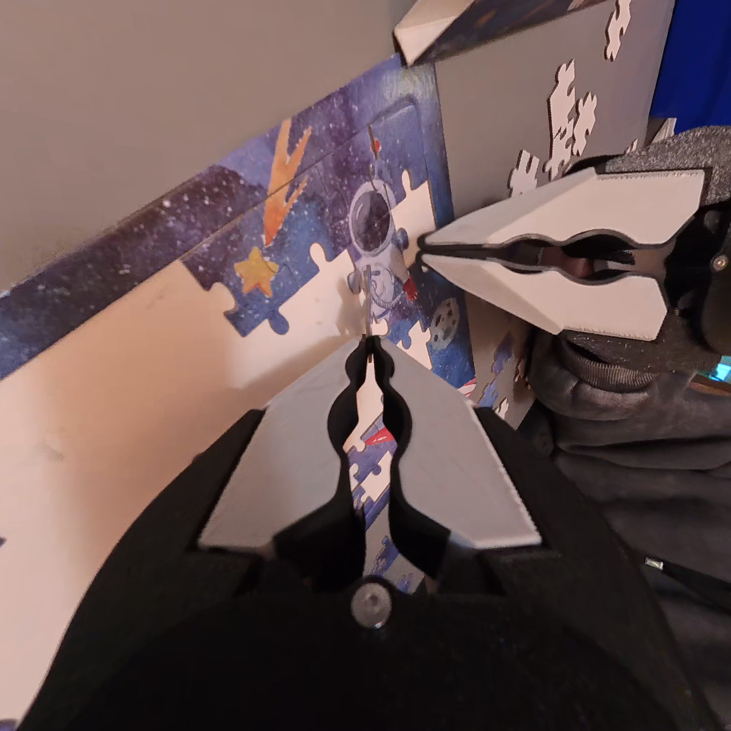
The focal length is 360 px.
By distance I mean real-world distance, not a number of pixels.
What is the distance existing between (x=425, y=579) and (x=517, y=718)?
37.7cm

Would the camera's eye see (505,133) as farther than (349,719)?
Yes

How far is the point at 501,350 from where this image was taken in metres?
0.303

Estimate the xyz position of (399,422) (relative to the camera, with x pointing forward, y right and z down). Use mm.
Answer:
(103, 10, 17)

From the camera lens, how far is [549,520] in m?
0.066

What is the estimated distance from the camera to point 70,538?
0.354 ft

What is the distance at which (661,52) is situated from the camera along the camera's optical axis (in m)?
0.327

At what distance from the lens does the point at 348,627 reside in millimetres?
49

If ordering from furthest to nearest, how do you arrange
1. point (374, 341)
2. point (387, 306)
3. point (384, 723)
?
point (387, 306), point (374, 341), point (384, 723)

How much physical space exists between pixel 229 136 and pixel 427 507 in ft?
0.358

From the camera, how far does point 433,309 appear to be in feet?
0.674

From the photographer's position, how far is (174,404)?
0.117 metres

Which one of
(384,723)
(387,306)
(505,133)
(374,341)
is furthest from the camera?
(505,133)

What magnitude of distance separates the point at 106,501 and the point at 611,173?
7.90 inches

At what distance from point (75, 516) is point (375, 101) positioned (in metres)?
0.167

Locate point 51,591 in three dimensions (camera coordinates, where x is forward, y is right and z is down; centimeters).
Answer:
(10.9, -9.3, 6.8)

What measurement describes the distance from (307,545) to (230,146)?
0.346ft

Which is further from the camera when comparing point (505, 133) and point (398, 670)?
point (505, 133)

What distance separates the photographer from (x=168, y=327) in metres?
0.108

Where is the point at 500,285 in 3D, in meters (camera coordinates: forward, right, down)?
(0.138, 0.053, -0.031)

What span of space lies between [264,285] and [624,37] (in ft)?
1.104

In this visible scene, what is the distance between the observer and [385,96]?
0.133 m

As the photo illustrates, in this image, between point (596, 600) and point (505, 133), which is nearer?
point (596, 600)
